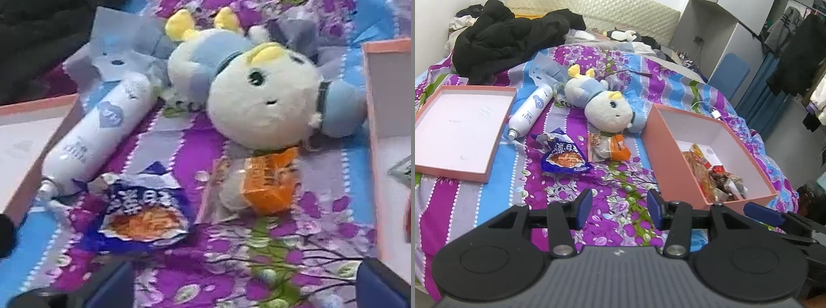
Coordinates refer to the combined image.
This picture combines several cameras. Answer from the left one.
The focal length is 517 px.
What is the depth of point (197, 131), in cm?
65.6
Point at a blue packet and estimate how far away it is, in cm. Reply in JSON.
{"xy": [144, 216], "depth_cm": 50.8}
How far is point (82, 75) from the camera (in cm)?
81.9
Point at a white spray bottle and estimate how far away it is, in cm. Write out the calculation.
Position in the image: (98, 139)
Edges: (80, 120), (114, 152)
Span in pixels = √((114 - 80)² + (152 - 120)²) = 47 px
Actual span ≈ 5.9 cm
Distance = focal length · actual span / span in pixels = 517 · 5.9 / 47 = 64.9 cm
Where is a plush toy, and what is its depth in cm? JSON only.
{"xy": [266, 98], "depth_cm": 54.3}
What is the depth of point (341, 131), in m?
0.557
